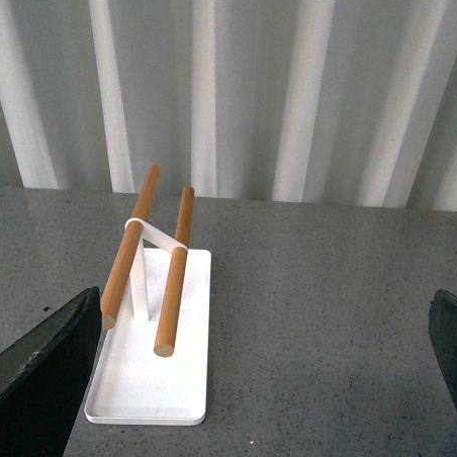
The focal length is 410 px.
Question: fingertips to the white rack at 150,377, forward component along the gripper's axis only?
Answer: 18.5 cm

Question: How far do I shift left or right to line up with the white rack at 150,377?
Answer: 8.2 cm to the left

